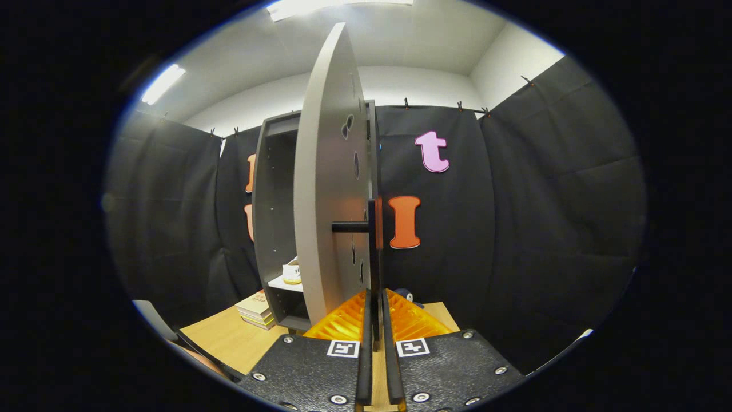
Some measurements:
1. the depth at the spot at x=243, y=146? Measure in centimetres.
63.4cm
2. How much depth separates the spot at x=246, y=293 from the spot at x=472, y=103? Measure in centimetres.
12.8cm
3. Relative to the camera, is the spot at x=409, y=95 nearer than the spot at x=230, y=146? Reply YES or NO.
NO
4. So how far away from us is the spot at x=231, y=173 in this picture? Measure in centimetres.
63.4cm
